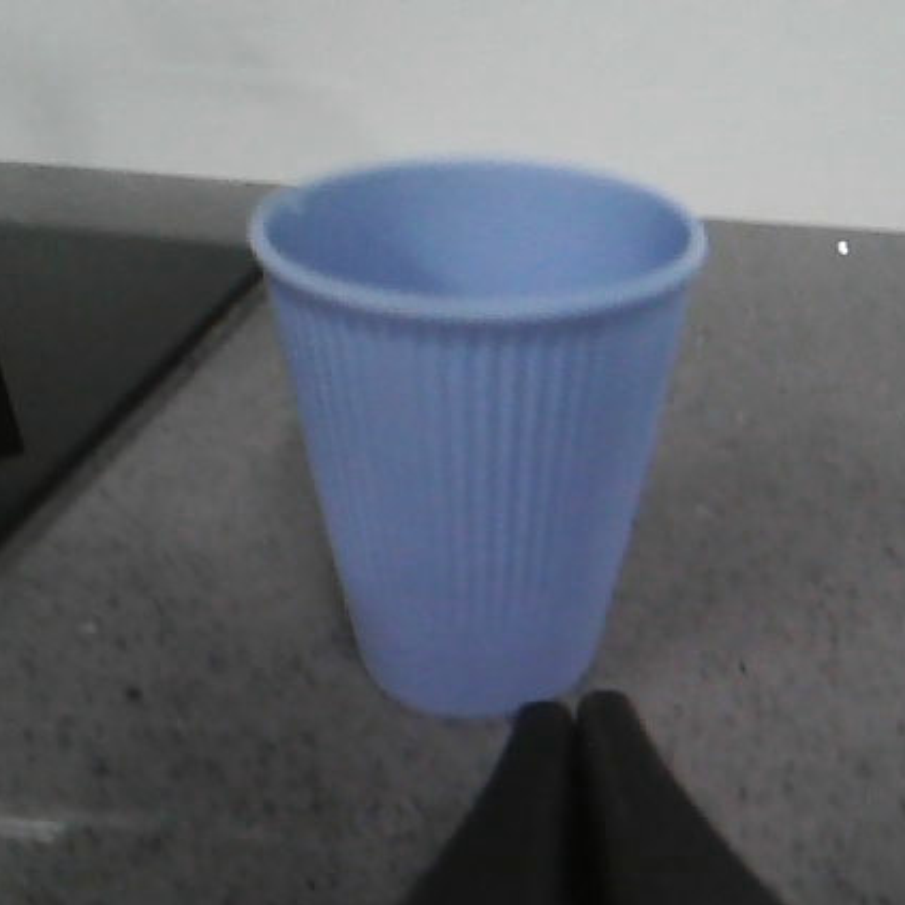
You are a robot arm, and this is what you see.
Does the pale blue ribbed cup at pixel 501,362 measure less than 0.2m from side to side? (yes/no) Yes.
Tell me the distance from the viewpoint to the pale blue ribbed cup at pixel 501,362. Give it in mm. 167mm.
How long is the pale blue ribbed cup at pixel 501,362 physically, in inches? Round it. 5in.
